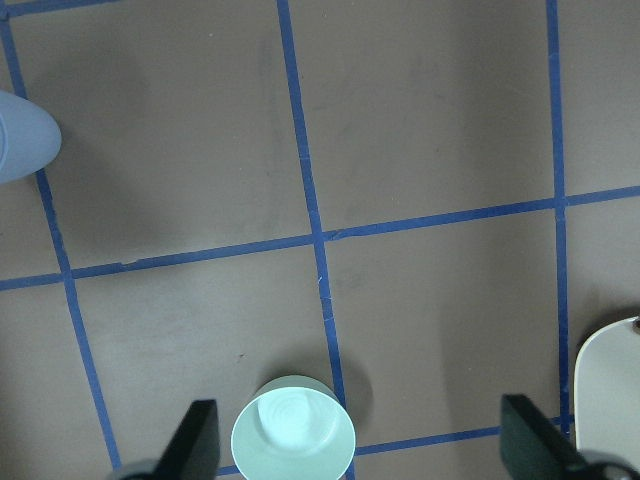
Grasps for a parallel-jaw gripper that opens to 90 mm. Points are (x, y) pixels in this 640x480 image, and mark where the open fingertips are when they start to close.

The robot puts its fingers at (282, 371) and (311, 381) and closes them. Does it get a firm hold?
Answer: No

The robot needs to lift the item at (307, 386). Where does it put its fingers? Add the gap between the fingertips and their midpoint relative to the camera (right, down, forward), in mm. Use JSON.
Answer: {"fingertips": [[295, 390], [298, 361]], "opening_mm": 32, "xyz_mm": [-24, 133, 455]}

